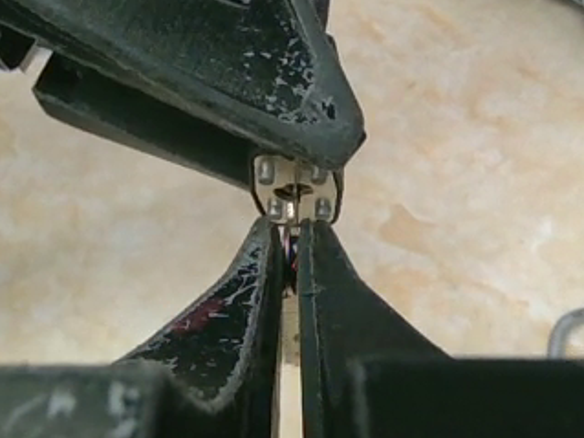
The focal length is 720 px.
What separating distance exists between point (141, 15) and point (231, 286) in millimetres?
59

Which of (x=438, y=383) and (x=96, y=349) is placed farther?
(x=96, y=349)

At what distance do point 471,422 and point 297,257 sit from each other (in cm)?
8.7

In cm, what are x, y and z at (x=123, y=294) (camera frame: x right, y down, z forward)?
(-9.5, 4.2, 41.9)

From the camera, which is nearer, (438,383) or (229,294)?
(438,383)

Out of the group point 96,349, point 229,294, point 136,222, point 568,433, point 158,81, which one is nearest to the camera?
point 568,433

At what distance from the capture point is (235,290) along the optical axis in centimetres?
10.5

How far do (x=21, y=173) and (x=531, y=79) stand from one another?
1.191ft

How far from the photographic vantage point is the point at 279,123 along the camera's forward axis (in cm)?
13.3

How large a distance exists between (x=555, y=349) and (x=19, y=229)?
327 millimetres

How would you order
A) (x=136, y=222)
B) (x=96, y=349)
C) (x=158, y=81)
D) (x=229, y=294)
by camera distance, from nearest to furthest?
(x=229, y=294) < (x=158, y=81) < (x=96, y=349) < (x=136, y=222)

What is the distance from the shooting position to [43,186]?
1.609 ft

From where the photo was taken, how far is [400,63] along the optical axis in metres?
0.526

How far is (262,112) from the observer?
133 mm

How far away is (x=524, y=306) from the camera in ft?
1.228

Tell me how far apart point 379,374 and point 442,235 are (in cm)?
38.4

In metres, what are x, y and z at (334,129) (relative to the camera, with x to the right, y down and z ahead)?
(0.008, -0.017, 0.134)

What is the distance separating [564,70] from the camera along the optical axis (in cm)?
49.3

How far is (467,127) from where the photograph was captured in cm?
46.8

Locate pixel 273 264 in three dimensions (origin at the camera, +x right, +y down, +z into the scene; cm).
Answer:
(-0.3, 0.7, 11.7)

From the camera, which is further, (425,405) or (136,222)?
(136,222)

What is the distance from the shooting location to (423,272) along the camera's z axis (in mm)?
397
